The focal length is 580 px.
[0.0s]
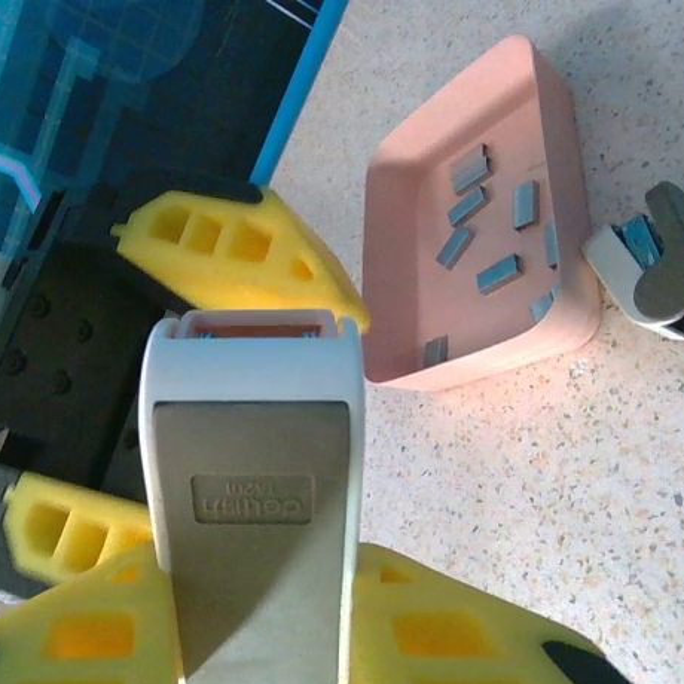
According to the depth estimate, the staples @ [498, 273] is 324 millimetres from the camera.
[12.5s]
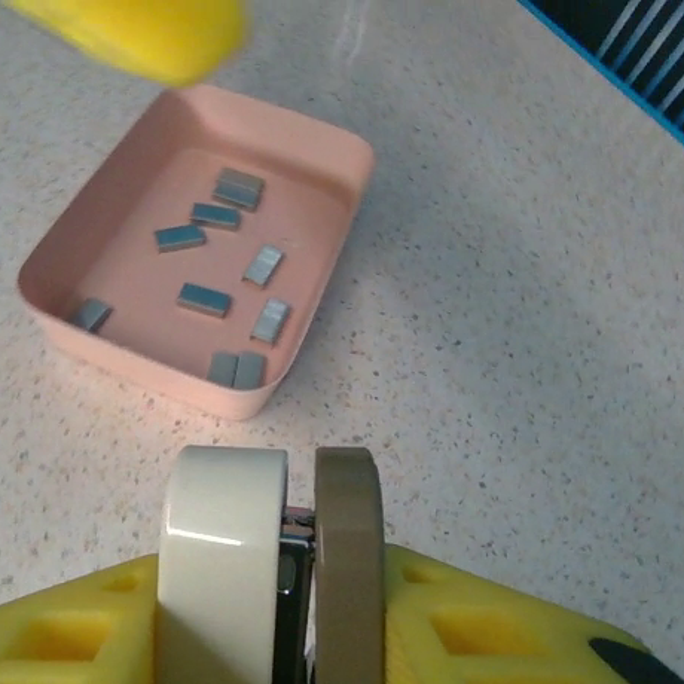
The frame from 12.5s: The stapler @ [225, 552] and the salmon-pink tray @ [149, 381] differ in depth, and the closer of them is the stapler.
